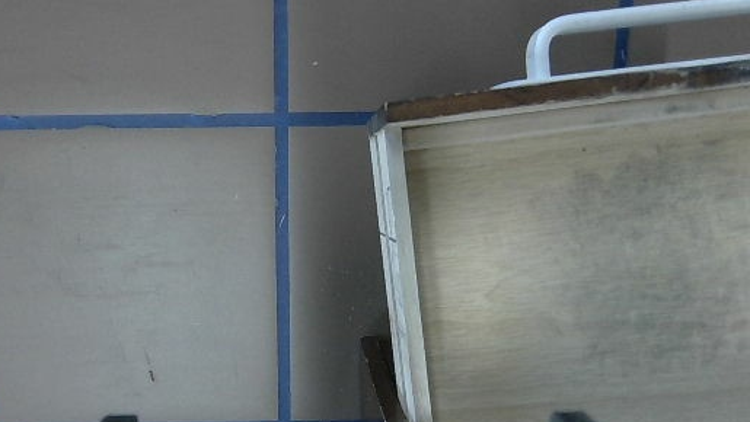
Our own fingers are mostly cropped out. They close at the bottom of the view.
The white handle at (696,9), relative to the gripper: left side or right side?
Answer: right
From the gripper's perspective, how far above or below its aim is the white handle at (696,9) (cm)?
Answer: up by 12.1cm
